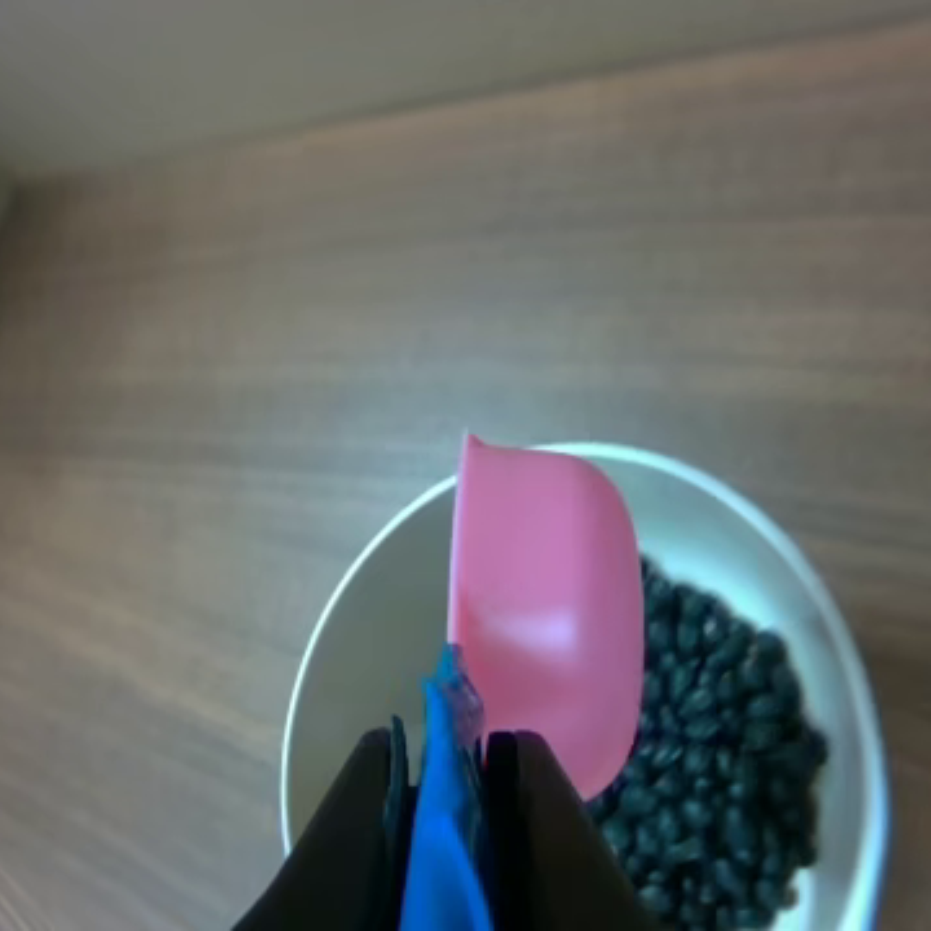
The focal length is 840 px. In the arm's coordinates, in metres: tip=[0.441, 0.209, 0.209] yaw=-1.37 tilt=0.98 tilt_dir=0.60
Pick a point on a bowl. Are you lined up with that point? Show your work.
Bowl: at (717, 546)
Going straight down, the gripper lands at: (777, 826)
Offset right in the picture ≈ -0.001 m
Offset up in the picture ≈ 0.074 m
Picture right, in the arm's axes = (cos(yaw), sin(yaw)) = (cos(-1.37), sin(-1.37)) = (0.199, -0.980)
Picture up, in the arm's axes = (-sin(yaw), cos(yaw)) = (0.980, 0.199)
Move = offset right × picture right + offset up × picture up = -0.001 × (0.199, -0.980) + 0.074 × (0.980, 0.199) = (0.072, 0.016) m
Target = tip + move = (0.441, 0.209) + (0.072, 0.016) = (0.513, 0.225) m
Length of the move = √(0.072² + 0.016²) = 0.074 m
Lined up (within 0.02 m)? 0.074 ≥ 0.02, so no
